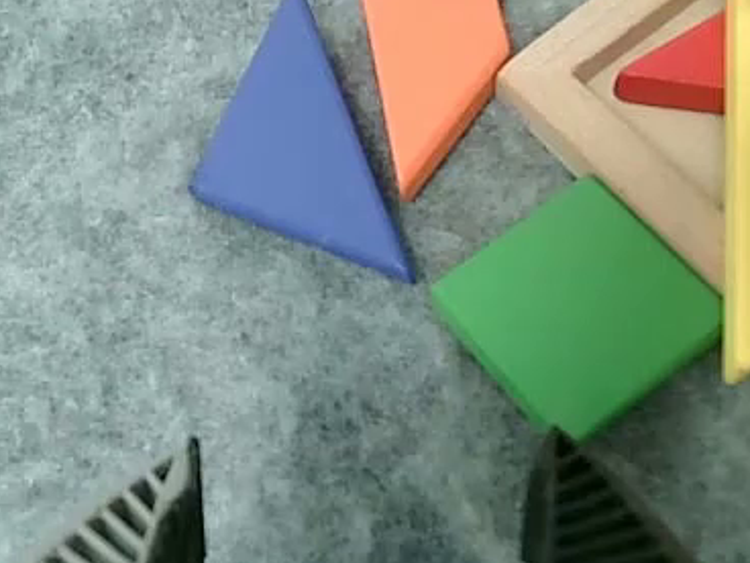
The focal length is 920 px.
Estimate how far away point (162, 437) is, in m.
0.170
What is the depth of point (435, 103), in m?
0.170
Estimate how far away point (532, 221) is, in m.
0.160
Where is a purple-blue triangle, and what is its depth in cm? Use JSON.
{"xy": [298, 141], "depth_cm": 17.4}
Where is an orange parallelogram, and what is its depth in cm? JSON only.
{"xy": [435, 21], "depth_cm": 17.6}
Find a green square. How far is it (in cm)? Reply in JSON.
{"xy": [577, 306], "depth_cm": 15.3}
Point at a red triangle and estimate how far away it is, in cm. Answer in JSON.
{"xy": [679, 70], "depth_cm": 16.4}
